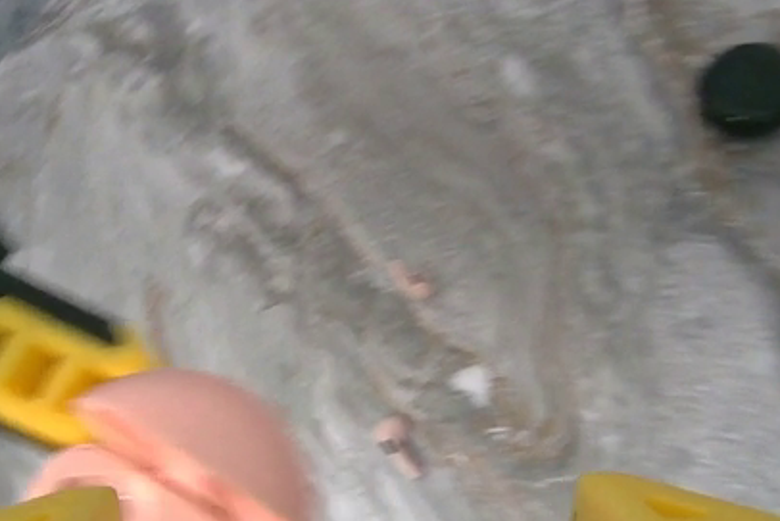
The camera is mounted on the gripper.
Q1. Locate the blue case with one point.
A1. There isn't a blue case in this view.

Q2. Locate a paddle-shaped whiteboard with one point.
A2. I can't spot any paddle-shaped whiteboard.

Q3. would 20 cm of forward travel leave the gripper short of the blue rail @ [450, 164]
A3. I don't see any blue rail in this image.

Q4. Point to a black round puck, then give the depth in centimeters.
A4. [750, 89], 35.4 cm

